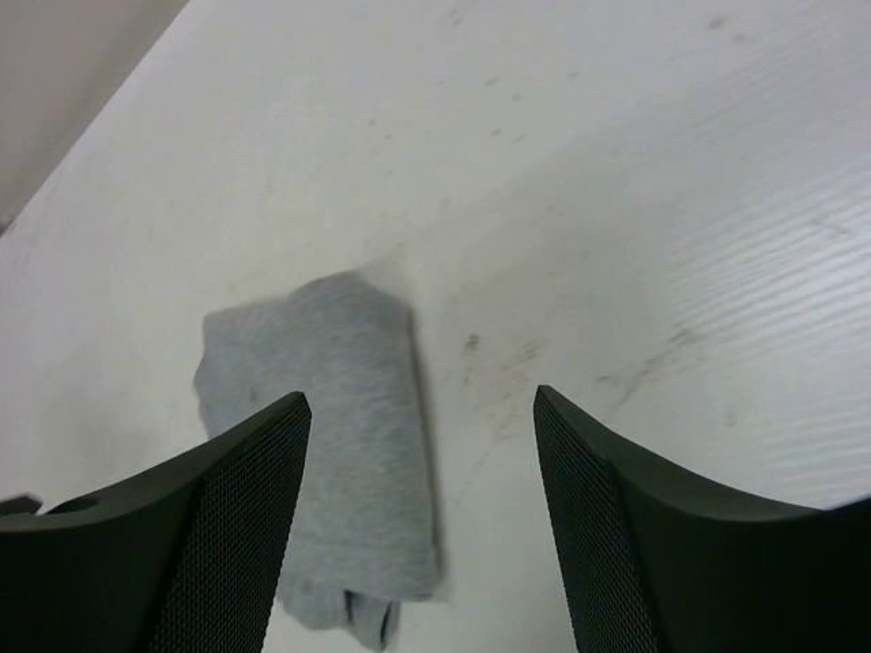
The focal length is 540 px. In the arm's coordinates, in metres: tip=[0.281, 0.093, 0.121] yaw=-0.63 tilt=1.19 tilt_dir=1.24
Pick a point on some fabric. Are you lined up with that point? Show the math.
Fabric: at (334, 340)
Going straight down, the gripper lands at: (573, 415)
Error right in the image ≈ -0.145 m
Error up in the image ≈ 0.051 m
Image right, in the arm's axes = (cos(yaw), sin(yaw)) = (cos(-0.63), sin(-0.63)) = (0.808, -0.589)
Image up, in the arm's axes = (-sin(yaw), cos(yaw)) = (0.589, 0.808)
Move = error right × image right + error up × image up = -0.145 × (0.808, -0.589) + 0.051 × (0.589, 0.808) = (-0.087, 0.127) m
Goal = tip + move = (0.281, 0.093) + (-0.087, 0.127) = (0.194, 0.220) m
Distance to move = √((-0.087)² + 0.127²) = 0.154 m
Lined up (within 0.02 m)? 0.154 ≥ 0.02, so no
